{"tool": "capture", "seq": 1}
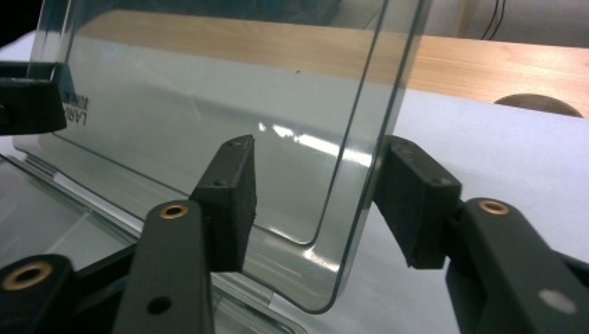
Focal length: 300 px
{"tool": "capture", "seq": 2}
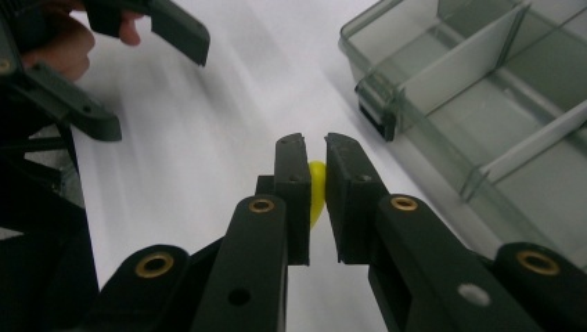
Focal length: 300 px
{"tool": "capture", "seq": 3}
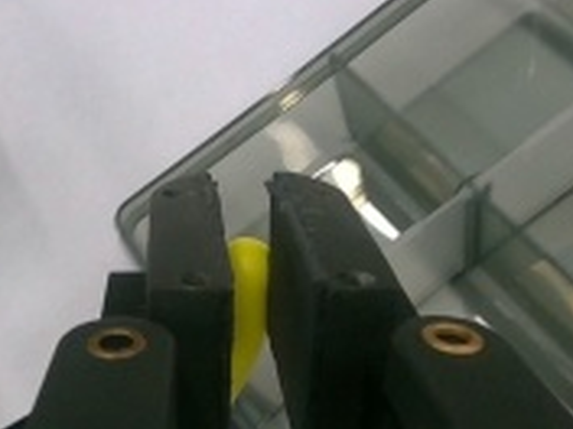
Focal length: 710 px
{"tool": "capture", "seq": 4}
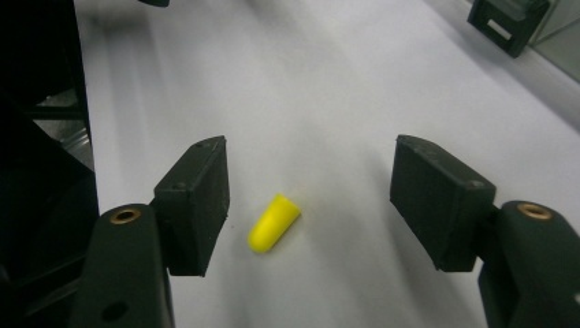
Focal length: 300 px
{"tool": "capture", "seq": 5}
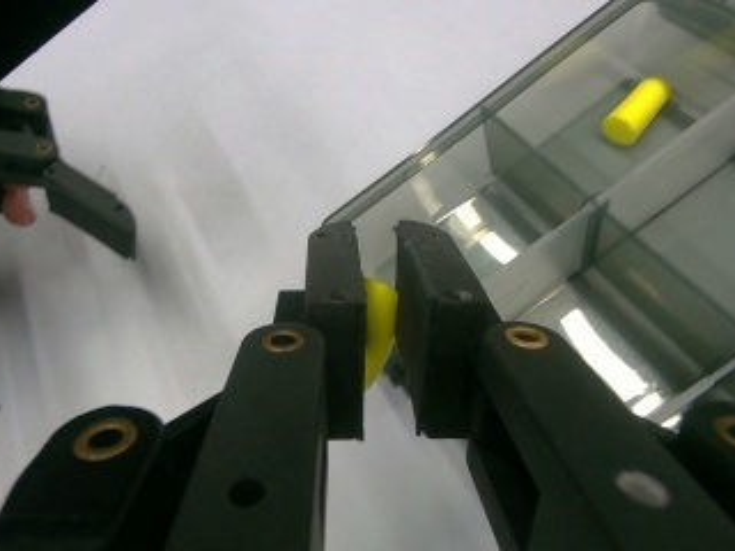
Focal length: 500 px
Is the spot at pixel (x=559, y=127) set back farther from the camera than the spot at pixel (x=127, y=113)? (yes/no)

no

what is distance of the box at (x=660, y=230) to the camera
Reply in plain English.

Depth: 7 inches.

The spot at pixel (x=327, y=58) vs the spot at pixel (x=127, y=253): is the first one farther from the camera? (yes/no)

yes

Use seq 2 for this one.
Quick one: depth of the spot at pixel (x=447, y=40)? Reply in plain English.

About 7 inches from the camera.

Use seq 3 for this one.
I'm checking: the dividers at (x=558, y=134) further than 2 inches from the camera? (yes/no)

yes

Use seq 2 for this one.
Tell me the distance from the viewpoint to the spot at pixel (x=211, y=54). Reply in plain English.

The spot at pixel (x=211, y=54) sits about 10 inches away.

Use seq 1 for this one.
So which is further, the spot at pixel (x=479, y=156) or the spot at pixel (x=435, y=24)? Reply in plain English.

That's the spot at pixel (x=435, y=24).

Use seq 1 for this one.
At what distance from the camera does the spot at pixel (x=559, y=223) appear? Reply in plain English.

Estimated at 5 inches.

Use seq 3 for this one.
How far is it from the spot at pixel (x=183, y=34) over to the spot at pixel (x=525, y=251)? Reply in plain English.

Close to 5 inches.

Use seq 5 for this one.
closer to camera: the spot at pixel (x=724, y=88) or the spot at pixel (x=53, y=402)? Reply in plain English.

Should be the spot at pixel (x=724, y=88).

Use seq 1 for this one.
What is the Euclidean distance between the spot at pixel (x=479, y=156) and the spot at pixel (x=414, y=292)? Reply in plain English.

Roughly 3 inches in a straight line.

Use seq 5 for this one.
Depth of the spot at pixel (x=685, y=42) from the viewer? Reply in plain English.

I'd estimate 6 inches.

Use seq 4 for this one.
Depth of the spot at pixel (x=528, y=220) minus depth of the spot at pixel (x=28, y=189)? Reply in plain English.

Looks like -6 inches.

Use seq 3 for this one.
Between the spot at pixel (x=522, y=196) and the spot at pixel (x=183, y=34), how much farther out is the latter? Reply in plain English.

Roughly 3 inches.

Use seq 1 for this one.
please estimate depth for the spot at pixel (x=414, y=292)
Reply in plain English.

Maybe 5 inches.

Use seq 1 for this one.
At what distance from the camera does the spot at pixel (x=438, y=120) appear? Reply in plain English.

That's 7 inches.

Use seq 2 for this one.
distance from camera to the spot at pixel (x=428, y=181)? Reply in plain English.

That's 6 inches.

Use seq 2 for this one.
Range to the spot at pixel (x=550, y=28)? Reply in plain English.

Looks like 5 inches.

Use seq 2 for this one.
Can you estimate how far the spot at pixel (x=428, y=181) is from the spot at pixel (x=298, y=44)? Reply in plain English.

5 inches or so.

